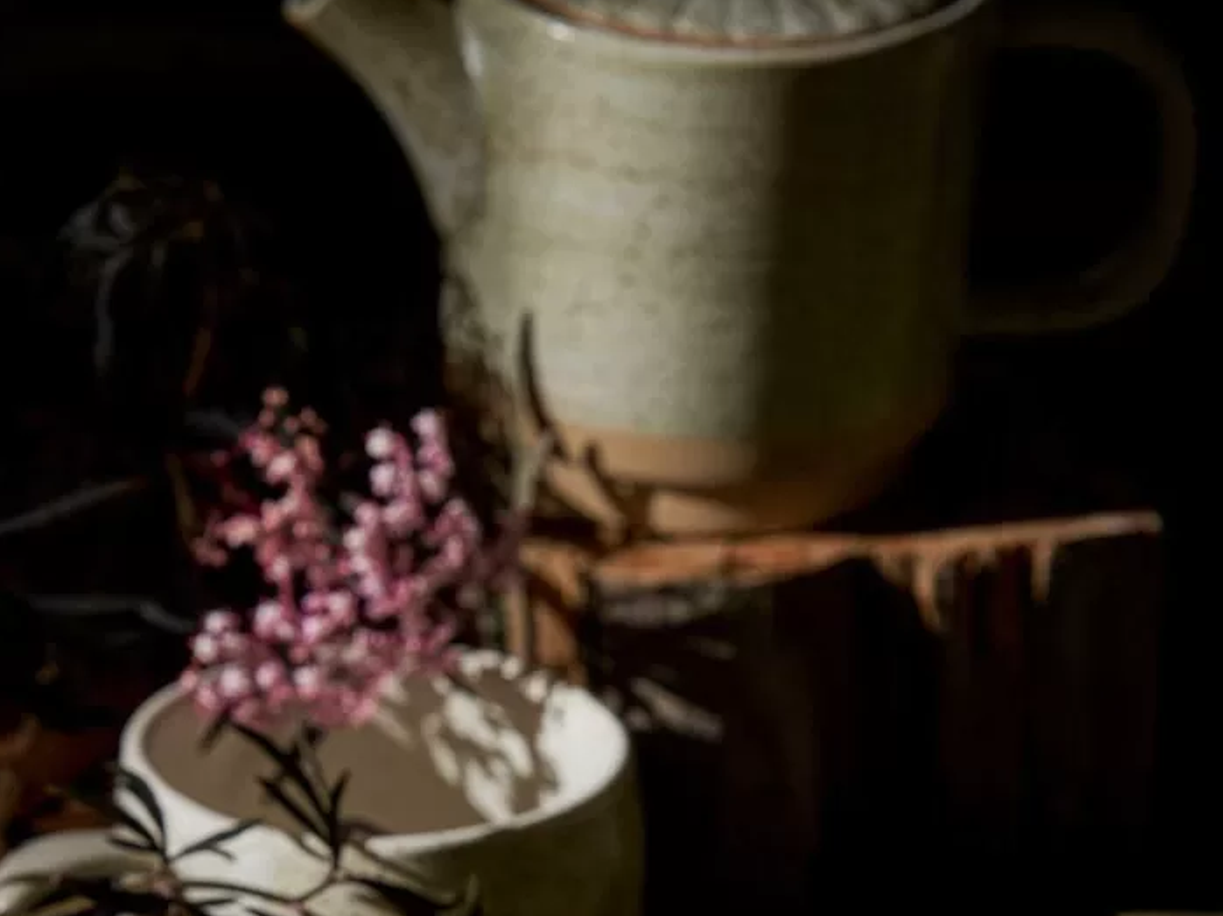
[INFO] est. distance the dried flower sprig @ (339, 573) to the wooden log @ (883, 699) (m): 0.159
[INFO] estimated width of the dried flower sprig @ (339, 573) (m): 0.056
